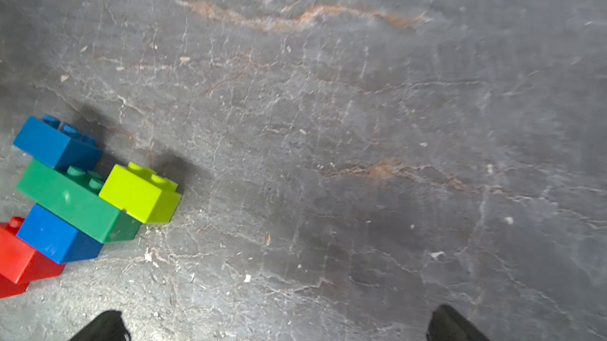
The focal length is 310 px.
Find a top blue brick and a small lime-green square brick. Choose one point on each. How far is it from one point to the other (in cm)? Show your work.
Top blue brick: pixel (55, 144), depth ≈ 18.3 cm
Small lime-green square brick: pixel (136, 190), depth ≈ 17.3 cm
Gap in the image plane ≈ 5.7 cm
Depth gap = 18.3 - 17.3 = 1.0 cm
Straight-line distance = √(gap in the image plane² + depth gap²) = √(5.7² + 1.0²) = 5.8 cm
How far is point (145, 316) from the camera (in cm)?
19.1
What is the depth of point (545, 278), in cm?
17.9
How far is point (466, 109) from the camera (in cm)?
20.2
